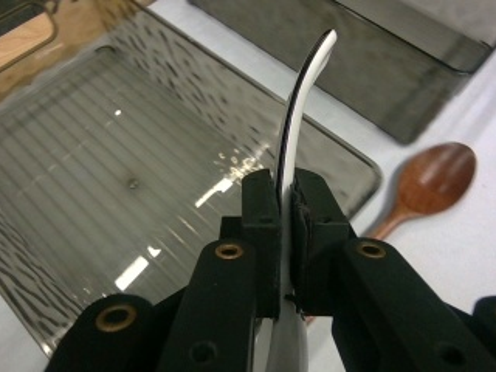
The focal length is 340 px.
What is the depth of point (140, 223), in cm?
22.7
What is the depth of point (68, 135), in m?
0.26
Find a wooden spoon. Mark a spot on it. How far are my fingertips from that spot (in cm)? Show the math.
Where the fingertips would meet: at (276, 208), depth: about 11.4 cm
Wooden spoon: at (437, 171), depth: about 23.2 cm
Forward = object depth - fingertip depth = 23.2 - 11.4 = 11.8 cm
Right of the fingertips: about 12.2 cm
Down from the fingertips: about -1.8 cm
Straight-line distance = sqrt(forward^2 + right^2 + down^2) = sqrt(11.8^2 + 12.2^2 + (-1.8)^2) = 17.1 cm
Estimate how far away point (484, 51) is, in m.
0.30
